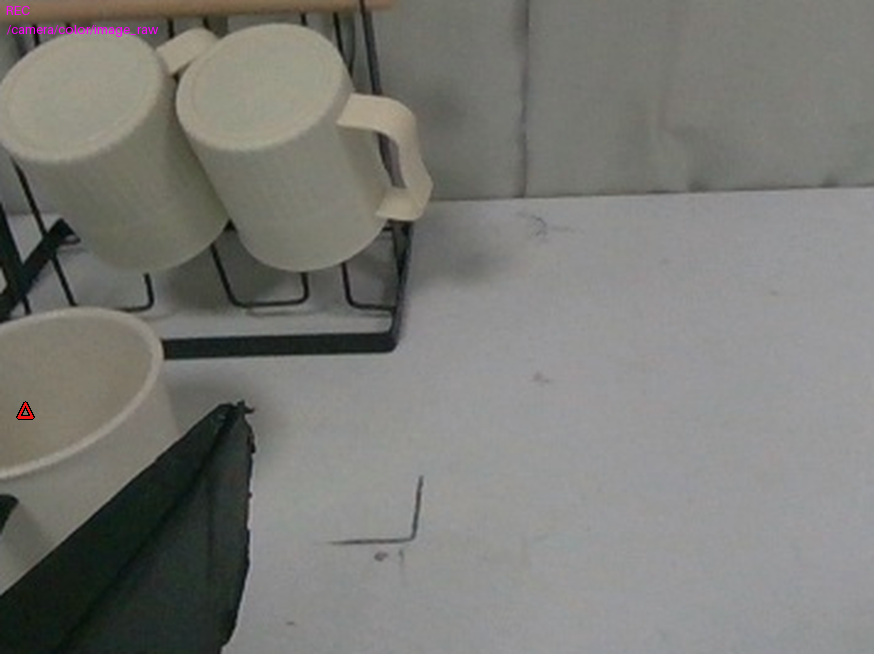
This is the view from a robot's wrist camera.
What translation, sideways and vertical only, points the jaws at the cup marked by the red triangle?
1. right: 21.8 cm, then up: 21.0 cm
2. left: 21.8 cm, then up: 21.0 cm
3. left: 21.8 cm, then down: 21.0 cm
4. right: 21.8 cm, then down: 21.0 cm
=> 3
